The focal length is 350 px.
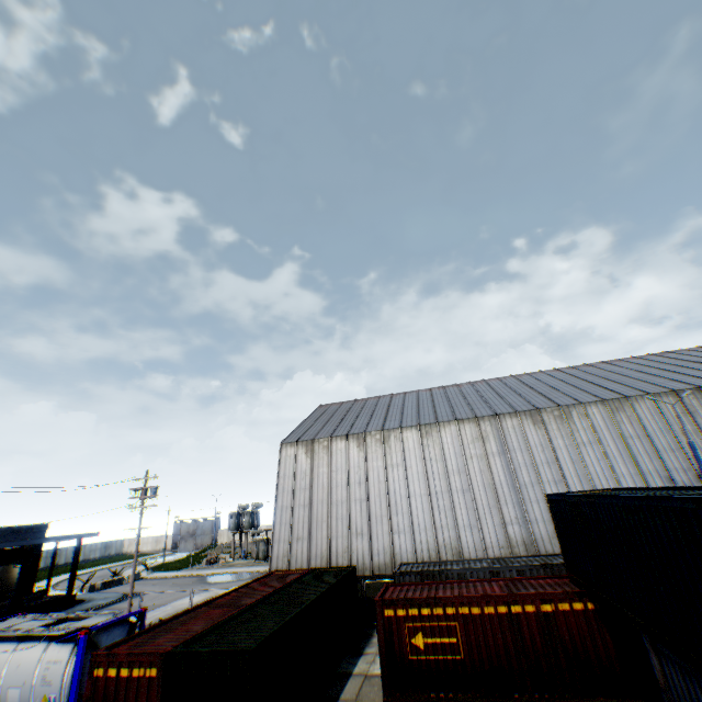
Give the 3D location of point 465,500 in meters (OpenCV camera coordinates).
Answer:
(7.67, 10.02, 23.50)

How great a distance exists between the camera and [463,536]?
22.4 m

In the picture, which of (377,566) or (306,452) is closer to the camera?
(377,566)

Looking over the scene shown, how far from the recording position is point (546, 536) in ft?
69.7

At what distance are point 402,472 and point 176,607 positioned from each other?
69.1ft

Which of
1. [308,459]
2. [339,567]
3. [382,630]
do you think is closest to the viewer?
[382,630]

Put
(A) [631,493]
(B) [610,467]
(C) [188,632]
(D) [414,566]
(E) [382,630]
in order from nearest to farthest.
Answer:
1. (A) [631,493]
2. (C) [188,632]
3. (E) [382,630]
4. (D) [414,566]
5. (B) [610,467]

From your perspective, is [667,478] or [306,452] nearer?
[667,478]

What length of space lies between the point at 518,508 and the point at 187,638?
19618 millimetres

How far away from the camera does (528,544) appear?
21.3 m

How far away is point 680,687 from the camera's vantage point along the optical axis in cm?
738

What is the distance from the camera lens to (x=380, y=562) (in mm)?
22812

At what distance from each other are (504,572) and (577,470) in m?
10.0

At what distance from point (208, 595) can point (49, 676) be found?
21.0 m

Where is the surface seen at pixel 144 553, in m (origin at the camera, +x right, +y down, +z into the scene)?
(-44.29, 43.35, 75.19)

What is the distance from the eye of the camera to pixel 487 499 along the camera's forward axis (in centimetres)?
2320

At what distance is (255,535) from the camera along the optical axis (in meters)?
50.4

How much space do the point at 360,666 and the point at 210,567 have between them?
40.3 m

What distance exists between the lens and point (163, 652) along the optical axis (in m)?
10.0

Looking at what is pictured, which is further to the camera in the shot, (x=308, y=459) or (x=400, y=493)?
(x=308, y=459)

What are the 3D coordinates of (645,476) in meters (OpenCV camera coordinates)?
(18.16, 7.74, 21.64)

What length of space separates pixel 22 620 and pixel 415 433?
2314 cm

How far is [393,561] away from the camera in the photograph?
22.5 m
